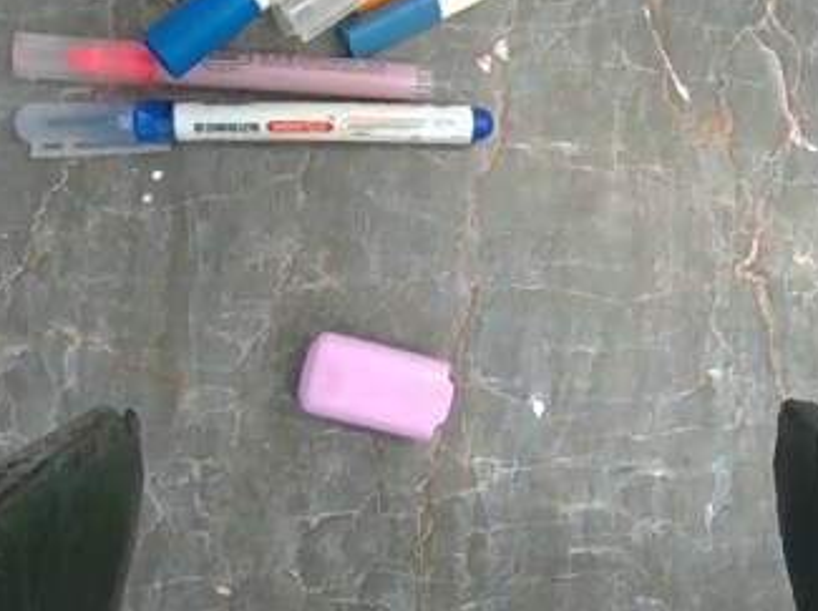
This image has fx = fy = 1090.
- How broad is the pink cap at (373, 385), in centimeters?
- Around 2.3 centimeters across.
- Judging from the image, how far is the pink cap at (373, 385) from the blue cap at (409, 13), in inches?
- It's about 4.3 inches.
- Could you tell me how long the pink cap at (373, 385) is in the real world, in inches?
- Around 1.7 inches, longest side.
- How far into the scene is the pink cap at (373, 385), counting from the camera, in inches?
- It's roughly 12.0 inches from the lens.
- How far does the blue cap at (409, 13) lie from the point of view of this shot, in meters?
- Close to 0.322 meters.
